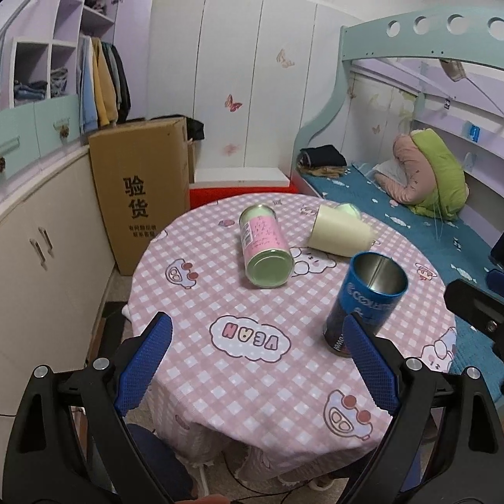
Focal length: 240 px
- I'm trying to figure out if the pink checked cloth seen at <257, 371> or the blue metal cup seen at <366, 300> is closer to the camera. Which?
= blue metal cup
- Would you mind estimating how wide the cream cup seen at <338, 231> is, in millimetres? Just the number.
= 72
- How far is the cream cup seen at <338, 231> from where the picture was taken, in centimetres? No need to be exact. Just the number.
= 37
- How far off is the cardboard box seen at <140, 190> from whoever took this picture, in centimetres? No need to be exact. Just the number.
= 98
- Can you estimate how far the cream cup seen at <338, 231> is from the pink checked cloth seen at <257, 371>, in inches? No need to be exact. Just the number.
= 10
